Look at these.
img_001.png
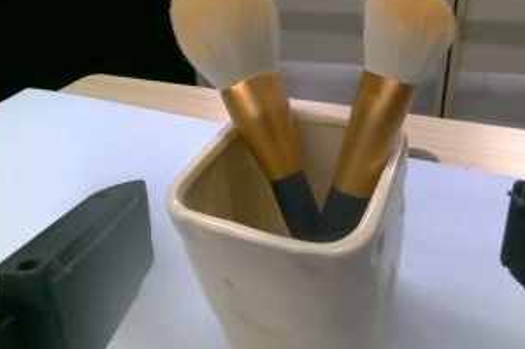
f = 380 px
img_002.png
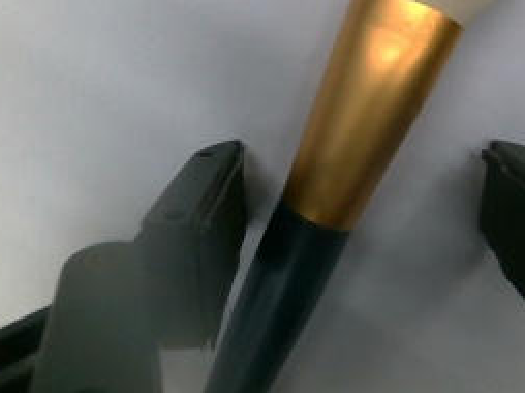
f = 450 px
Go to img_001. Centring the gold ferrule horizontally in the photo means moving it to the left.
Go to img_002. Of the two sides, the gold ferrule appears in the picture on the right.
